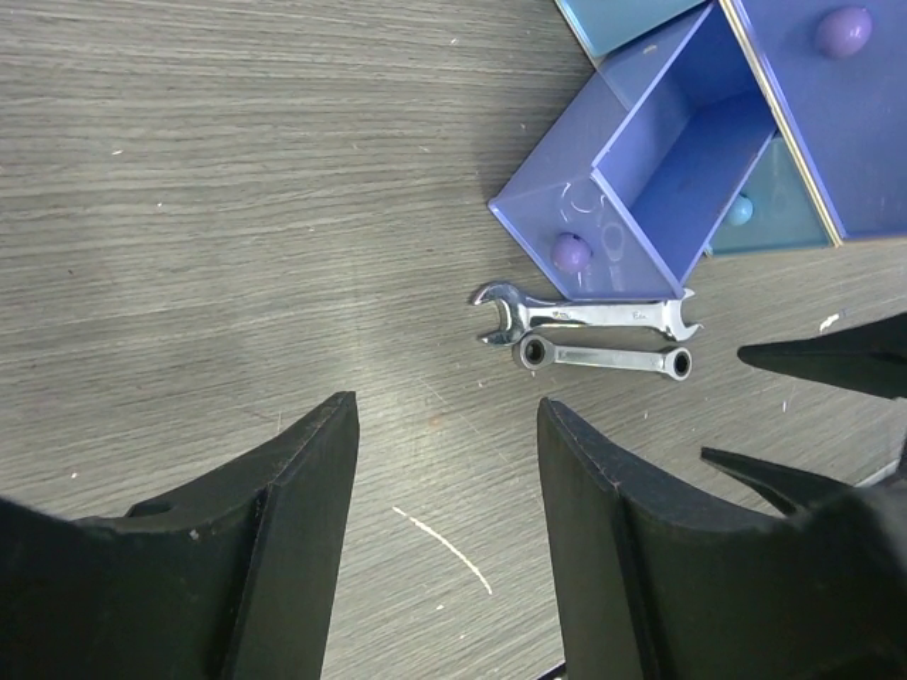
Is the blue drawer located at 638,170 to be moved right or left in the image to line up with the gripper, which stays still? left
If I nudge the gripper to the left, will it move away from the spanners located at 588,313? Yes
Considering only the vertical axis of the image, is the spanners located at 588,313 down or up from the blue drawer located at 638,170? down
